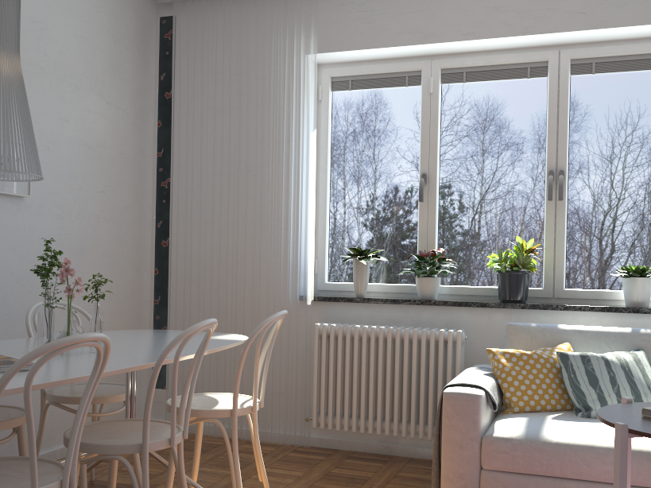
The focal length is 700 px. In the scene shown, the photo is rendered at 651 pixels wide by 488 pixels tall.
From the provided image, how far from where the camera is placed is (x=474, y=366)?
3734mm

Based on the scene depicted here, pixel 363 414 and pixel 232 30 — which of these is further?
pixel 232 30

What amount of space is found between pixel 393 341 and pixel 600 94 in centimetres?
187

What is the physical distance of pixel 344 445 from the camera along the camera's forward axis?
4258 mm

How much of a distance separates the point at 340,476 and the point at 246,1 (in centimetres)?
295

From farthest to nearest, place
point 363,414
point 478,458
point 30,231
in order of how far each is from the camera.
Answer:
1. point 363,414
2. point 30,231
3. point 478,458

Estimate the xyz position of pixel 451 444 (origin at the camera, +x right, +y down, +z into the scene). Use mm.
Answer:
(529, 845, 2931)

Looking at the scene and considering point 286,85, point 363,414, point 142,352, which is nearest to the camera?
point 142,352

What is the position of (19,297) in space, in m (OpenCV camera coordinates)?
(-1.60, 0.28, 3.68)

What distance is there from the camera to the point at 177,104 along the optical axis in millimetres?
4704

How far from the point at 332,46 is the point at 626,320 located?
7.75 feet

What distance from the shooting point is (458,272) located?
4.34 m

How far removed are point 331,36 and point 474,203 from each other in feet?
4.43

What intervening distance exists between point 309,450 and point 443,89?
2.37 metres

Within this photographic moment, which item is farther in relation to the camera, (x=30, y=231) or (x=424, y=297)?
(x=424, y=297)

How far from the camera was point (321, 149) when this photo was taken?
15.2ft

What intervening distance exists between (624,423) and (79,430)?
156cm

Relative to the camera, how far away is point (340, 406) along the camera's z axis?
4074 mm

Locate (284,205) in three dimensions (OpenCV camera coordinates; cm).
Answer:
(-25, -24, 439)

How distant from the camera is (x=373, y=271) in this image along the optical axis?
4.53 meters

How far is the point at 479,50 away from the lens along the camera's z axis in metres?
4.30

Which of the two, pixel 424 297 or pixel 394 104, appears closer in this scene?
pixel 424 297

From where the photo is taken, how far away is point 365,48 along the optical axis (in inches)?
171
